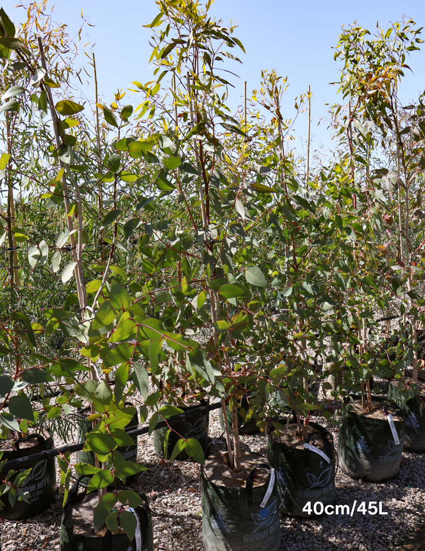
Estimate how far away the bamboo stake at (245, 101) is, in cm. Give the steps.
Edges: (244, 81), (245, 126)
Actual size ≈ 26.0 cm
Size in the image = √((245 − 244)² + (126 − 81)²) = 45 px
Focal length ≈ 390 px
Depth = focal length × actual size / size in the image = 390 × 26.0 / 45 = 225.3 cm
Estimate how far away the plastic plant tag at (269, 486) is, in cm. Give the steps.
Edges: (274, 469), (262, 507)
Actual size ≈ 13.5 cm
Size in the image = √((274 − 262)² + (507 − 469)²) = 40 px
Depth = focal length × actual size / size in the image = 390 × 13.5 / 40 = 131.6 cm
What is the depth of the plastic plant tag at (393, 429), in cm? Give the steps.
Edges: (388, 413), (397, 444)
Actual size ≈ 15.5 cm
Size in the image = √((397 − 388)² + (444 − 413)²) = 32 px
Depth = focal length × actual size / size in the image = 390 × 15.5 / 32 = 188.9 cm
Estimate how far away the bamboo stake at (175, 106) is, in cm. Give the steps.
Edges: (173, 71), (176, 126)
Actual size ≈ 15.7 cm
Size in the image = √((176 − 173)² + (126 − 71)²) = 55 px
Depth = focal length × actual size / size in the image = 390 × 15.7 / 55 = 111.3 cm
